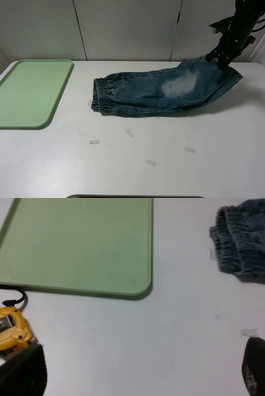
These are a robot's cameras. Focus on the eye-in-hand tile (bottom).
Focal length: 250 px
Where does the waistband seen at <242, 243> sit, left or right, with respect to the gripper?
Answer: right
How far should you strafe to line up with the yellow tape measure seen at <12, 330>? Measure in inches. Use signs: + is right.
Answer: -6.5
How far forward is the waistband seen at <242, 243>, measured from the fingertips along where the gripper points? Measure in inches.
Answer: 13.7
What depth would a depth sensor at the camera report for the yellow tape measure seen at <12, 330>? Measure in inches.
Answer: 13.3
